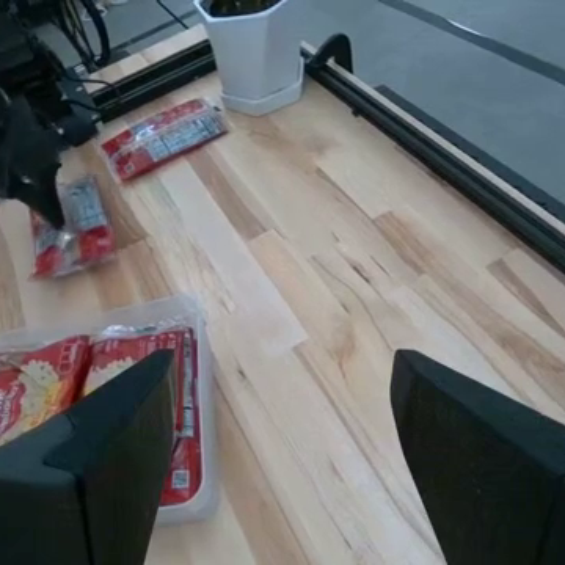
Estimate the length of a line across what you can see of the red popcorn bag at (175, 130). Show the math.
True size ≈ 17.5 cm
Endpoints: (110, 163), (217, 110)
Apparent size = √((217 − 110)² + (163 − 110)²) = 119 px
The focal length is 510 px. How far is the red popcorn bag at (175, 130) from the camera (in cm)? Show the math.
Depth = focal length × true size ÷ apparent size = 510 × 17.5 ÷ 119 = 75.0 cm
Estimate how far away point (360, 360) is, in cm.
45.4
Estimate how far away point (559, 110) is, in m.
1.99
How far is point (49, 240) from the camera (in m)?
0.64
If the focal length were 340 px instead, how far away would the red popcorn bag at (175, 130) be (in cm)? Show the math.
Depth = focal length × true size ÷ apparent size = 340 × 17.5 ÷ 119 = 50.0 cm
